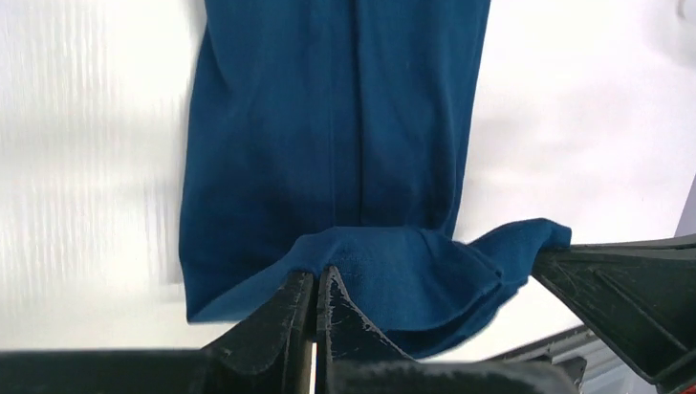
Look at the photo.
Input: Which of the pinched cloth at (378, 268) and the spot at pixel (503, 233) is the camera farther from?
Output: the spot at pixel (503, 233)
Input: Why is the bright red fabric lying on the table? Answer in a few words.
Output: The fabric is blue, not red.
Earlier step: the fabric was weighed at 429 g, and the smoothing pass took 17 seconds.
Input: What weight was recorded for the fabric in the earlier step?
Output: The fabric was recorded as weighing 429 g.
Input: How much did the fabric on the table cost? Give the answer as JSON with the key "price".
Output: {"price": "can't tell from the photo"}
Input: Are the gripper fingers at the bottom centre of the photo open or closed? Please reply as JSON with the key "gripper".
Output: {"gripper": "closed"}
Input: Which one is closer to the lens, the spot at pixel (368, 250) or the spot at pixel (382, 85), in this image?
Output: The spot at pixel (368, 250), it seems.
